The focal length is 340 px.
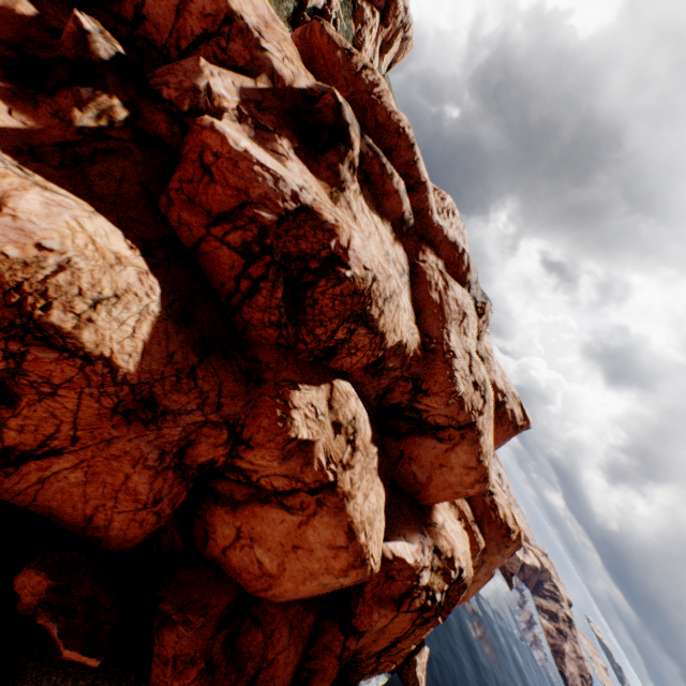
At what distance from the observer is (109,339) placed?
14234 millimetres

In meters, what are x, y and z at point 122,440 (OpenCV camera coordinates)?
(-11.18, 4.92, 17.41)

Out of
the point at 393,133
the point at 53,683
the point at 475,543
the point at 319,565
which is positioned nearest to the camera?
the point at 53,683

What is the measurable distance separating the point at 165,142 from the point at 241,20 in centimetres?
1180

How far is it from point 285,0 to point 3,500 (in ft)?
255

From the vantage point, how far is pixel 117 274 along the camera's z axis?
14.5 m

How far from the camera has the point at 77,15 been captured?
1828 cm

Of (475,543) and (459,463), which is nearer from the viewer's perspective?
(459,463)

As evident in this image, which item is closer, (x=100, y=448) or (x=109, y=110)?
(x=100, y=448)

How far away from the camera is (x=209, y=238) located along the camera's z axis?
19.5m

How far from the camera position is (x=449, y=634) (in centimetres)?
5709

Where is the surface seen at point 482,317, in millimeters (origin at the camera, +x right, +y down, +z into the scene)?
(14681, -2644, 36000)

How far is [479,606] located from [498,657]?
8.51 m

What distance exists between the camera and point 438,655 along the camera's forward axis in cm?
5078

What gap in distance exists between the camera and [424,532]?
104 feet

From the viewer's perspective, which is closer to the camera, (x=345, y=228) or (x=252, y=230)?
(x=252, y=230)

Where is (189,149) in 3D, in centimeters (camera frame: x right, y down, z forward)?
(-865, -1088, 1930)

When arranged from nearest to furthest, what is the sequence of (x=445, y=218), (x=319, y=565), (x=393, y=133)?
(x=319, y=565), (x=393, y=133), (x=445, y=218)

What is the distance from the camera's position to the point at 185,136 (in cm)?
1938

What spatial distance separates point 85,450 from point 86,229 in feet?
34.8

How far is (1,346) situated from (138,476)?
9273mm

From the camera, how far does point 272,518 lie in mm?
22438

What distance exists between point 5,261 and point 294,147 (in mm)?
18766
